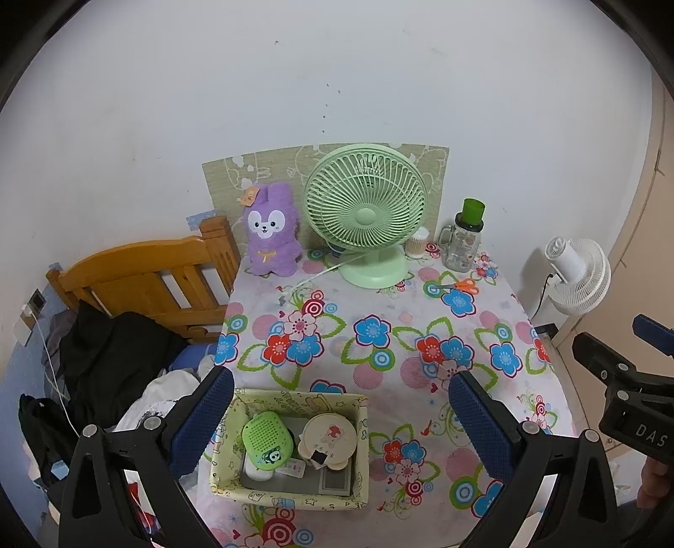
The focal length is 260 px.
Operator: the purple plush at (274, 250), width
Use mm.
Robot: approx. 116 mm
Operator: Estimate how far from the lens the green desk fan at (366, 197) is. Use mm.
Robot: approx. 386 mm
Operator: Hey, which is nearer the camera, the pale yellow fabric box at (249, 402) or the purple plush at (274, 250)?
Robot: the pale yellow fabric box
